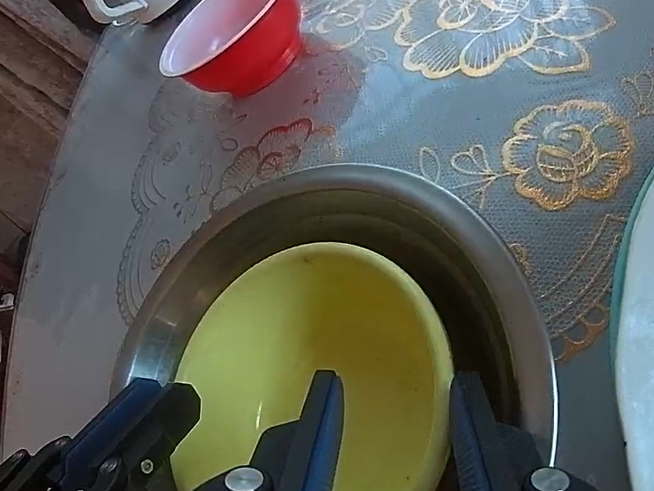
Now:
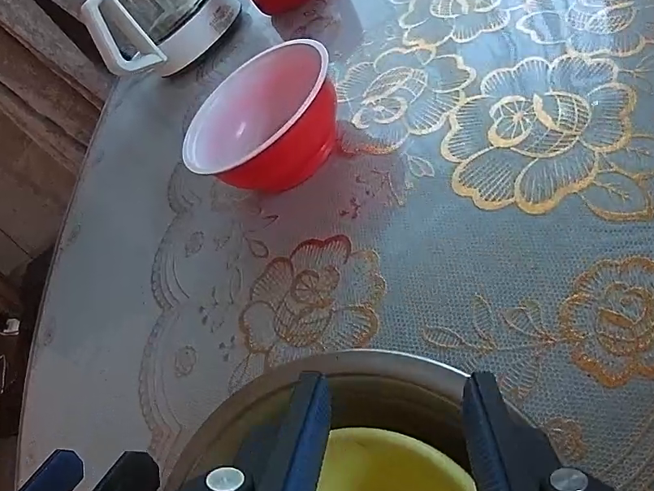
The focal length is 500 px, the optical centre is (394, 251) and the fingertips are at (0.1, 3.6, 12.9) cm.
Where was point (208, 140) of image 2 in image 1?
[182, 52]
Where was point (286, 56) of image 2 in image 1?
out of view
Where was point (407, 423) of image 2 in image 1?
[352, 235]
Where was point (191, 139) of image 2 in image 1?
[167, 54]
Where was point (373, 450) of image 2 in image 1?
[321, 264]
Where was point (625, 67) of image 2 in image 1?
out of view
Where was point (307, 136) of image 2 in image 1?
[271, 36]
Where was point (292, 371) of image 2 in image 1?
[246, 201]
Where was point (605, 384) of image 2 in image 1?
[548, 208]
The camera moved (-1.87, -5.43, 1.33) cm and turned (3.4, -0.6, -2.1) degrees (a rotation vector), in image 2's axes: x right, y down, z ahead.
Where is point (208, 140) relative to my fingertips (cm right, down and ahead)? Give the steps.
In image 1: (182, 52)
Lens distortion: too large to triangulate
Depth by eye: about 32.3 cm
Right of the camera: about -12.9 cm
Down from the camera: about -7.7 cm
From the fingertips = (right, down, depth) - fingertips = (-12.9, -7.7, 32.3) - (0.1, 3.6, 12.9) = (-13.0, -11.3, 19.4) cm
Between the fingers? no
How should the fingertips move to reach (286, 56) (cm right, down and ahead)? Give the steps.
In image 1: out of view, so can't triangulate
Depth by eye: about 32.3 cm
Right of the camera: about -7.5 cm
Down from the camera: about -13.5 cm
From the fingertips = (right, down, depth) - fingertips = (-7.5, -13.5, 32.3) - (0.1, 3.6, 12.9) = (-7.6, -17.1, 19.4) cm
Between the fingers? no
